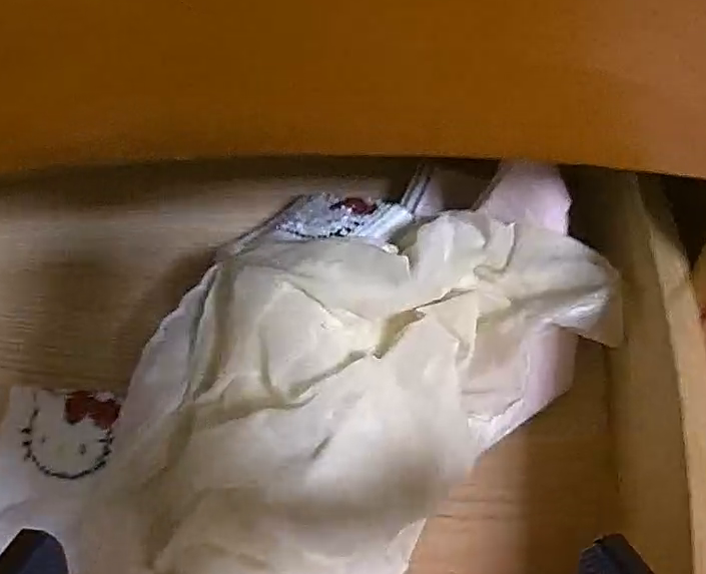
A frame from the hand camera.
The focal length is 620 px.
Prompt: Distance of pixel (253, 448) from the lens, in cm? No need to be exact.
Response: 16

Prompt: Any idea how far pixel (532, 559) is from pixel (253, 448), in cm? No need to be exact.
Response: 9

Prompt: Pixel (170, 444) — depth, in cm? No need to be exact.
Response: 18

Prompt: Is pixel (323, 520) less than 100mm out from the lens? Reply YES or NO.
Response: NO

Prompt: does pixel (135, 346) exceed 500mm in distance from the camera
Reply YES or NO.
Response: NO

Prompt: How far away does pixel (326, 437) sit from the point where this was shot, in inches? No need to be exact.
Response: 6

